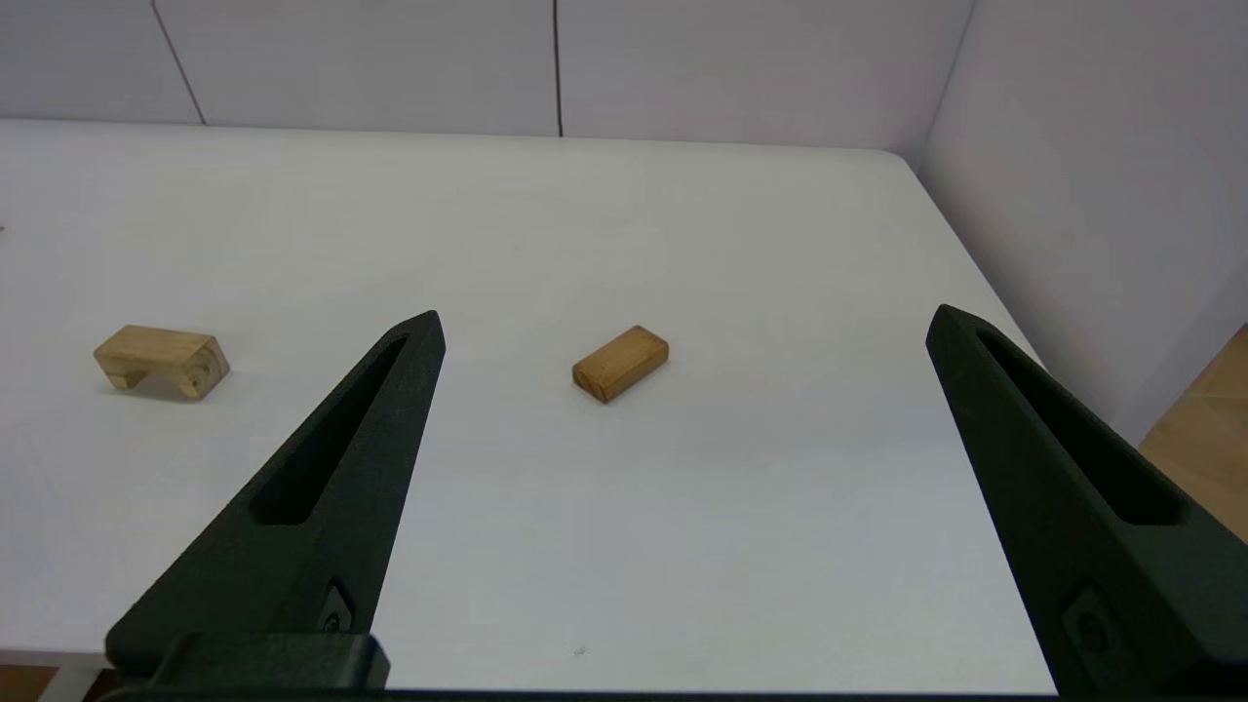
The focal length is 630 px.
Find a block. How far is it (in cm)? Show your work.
Location: (630, 357)
Opposite edges: (607, 343), (635, 382)
Span in pixels = √((635 - 607)² + (382 - 343)²) = 48 px
True span ≈ 3.1 cm
Distance from the camera = focal length × true span / span in pixels = 630 × 3.1 / 48 = 40.7 cm
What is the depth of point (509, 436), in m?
0.36
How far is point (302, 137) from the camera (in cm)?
68.2
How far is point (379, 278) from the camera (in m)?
0.48
